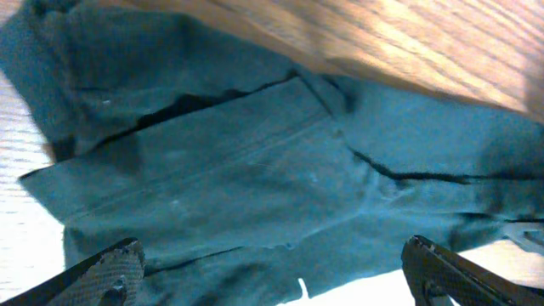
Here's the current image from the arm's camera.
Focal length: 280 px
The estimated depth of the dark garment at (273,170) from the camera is 13.7 centimetres.
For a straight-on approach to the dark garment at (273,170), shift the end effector 0.0 centimetres to the right and 0.4 centimetres up.
